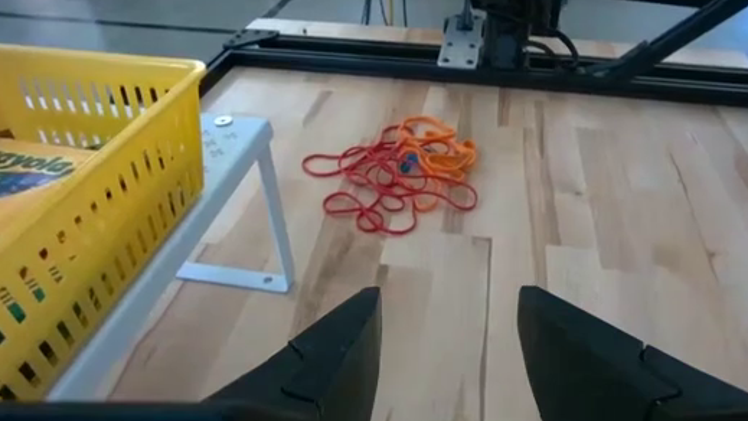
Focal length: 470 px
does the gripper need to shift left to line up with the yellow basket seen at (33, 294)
yes

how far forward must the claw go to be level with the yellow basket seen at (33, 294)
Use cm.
1.6 centimeters

